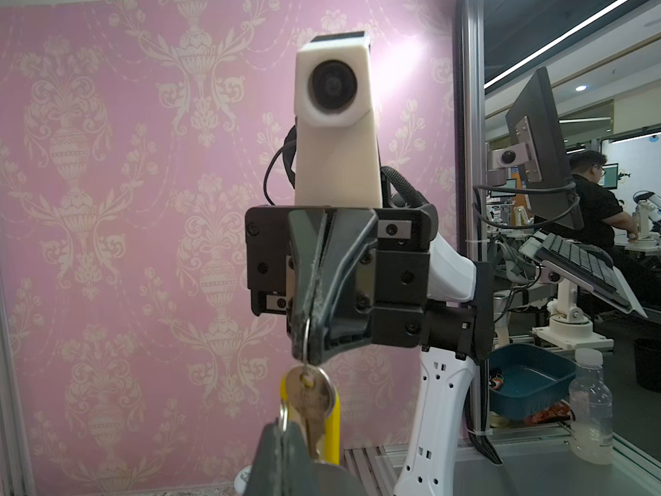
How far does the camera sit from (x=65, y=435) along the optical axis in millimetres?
639

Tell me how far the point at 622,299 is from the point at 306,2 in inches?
29.32

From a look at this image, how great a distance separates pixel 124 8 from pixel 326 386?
0.798 metres

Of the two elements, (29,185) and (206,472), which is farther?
(206,472)

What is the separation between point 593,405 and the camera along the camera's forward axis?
716mm

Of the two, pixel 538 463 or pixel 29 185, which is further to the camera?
pixel 538 463

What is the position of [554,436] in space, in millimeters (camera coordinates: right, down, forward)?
(483, 389, 796)

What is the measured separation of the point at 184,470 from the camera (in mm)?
691

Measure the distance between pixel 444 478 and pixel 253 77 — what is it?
692 millimetres

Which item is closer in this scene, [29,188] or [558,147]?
[558,147]

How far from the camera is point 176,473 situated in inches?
27.09

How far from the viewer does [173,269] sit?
2.139 feet

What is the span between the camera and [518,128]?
2.330ft

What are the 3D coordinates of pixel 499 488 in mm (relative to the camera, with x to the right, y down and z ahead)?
(305, 418, 654)

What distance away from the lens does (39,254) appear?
0.601 meters

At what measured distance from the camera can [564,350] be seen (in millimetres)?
1148

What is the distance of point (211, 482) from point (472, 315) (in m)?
0.660
